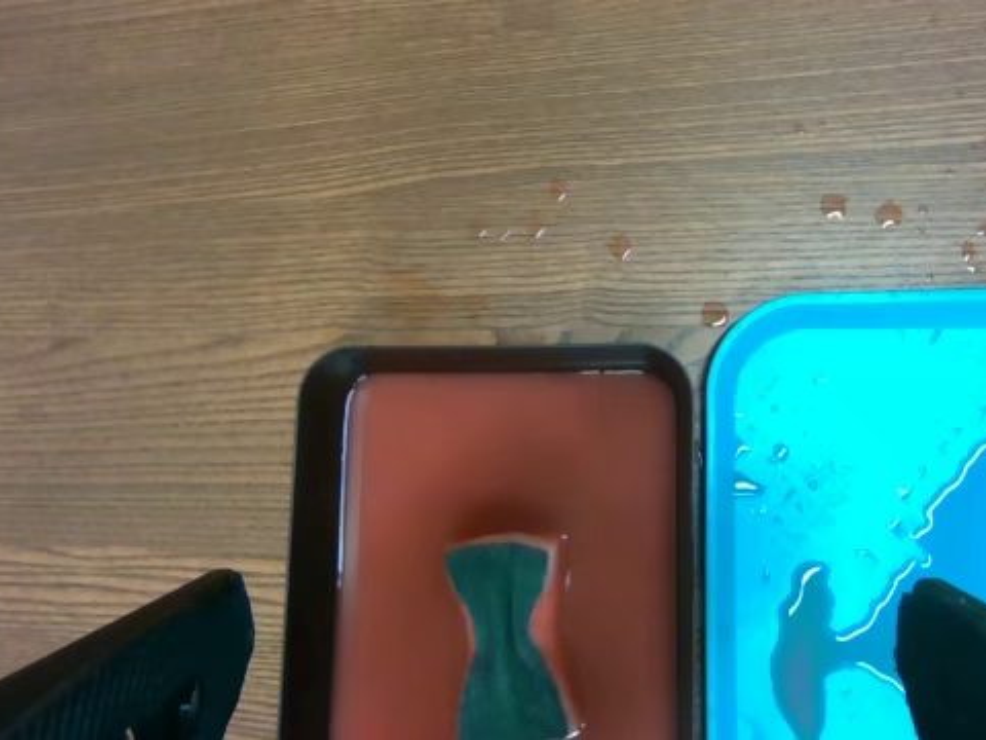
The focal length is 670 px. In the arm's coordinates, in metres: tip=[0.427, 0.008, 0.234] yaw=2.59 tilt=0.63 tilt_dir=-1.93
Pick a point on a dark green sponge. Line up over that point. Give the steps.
Dark green sponge: pixel (512, 710)
Going straight down, the gripper lands at: (640, 518)
Error right in the image: about -0.057 m
Error up in the image: about -0.083 m
Image right, in the arm's axes = (cos(yaw), sin(yaw)) = (cos(2.59), sin(2.59)) = (-0.852, 0.524)
Image up, in the arm's axes = (-sin(yaw), cos(yaw)) = (-0.524, -0.852)
Move = error right * image right + error up * image up = -0.057 * (-0.852, 0.524) + (-0.083) * (-0.524, -0.852) = (0.092, 0.041) m
Goal = tip + move = (0.427, 0.008) + (0.092, 0.041) = (0.519, 0.049) m
Distance to move = sqrt(0.092^2 + 0.041^2) = 0.101 m
Lined up before the move (within 0.02 m)? 0.101 >= 0.02, so no
